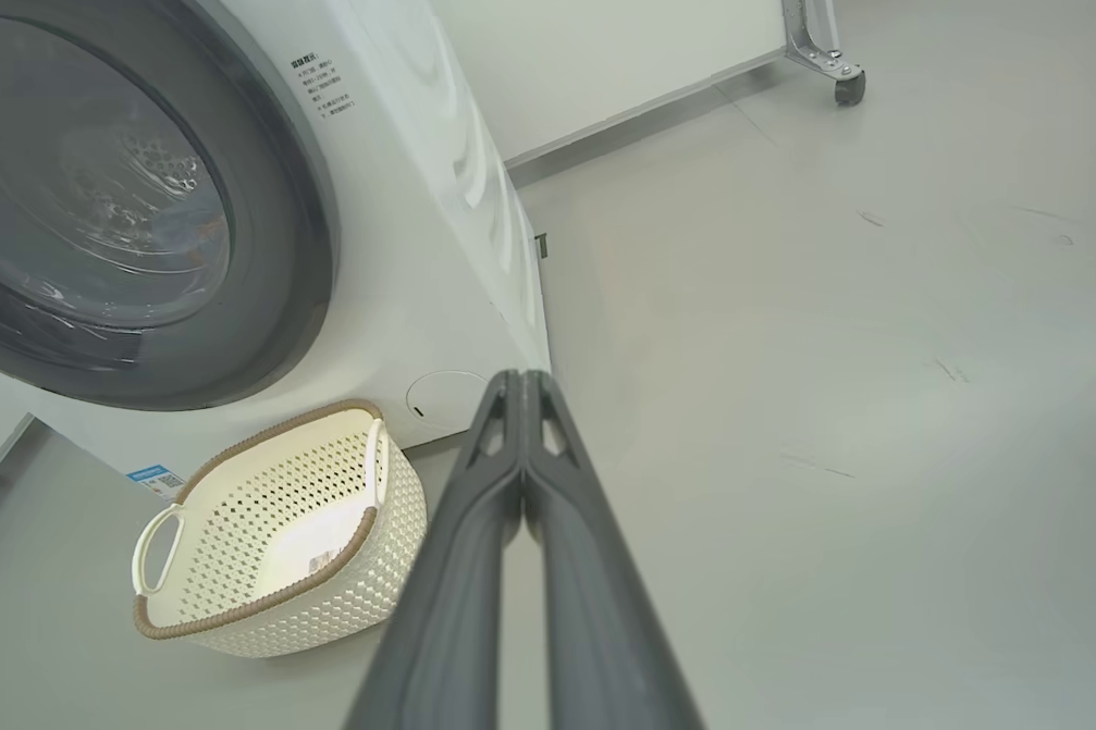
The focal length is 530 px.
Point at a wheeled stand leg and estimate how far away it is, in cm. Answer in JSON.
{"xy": [823, 62], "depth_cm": 94.7}
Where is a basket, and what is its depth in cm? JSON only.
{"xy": [296, 510], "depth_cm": 72.7}
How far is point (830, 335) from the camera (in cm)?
61.8
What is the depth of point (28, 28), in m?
0.36
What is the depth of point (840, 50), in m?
1.01
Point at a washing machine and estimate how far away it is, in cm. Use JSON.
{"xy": [156, 162], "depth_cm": 46.1}
